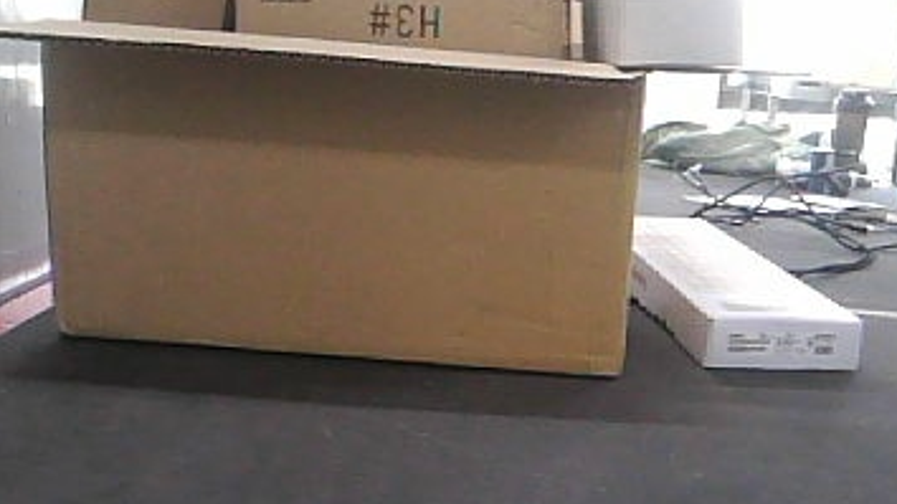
Q1. To photograph it on a seamless paper sweep, which of the large cardboard box @ [292, 193] or the white box @ [665, 13] would need the longer sheet?
A1. the large cardboard box

Q2. Would someone be mistaken to describe the white box @ [665, 13] as smaller than the large cardboard box @ [292, 193]?
A2. no

Q3. Would pulling the white box @ [665, 13] to the right bring it closer to the centre of the photo?
A3. no

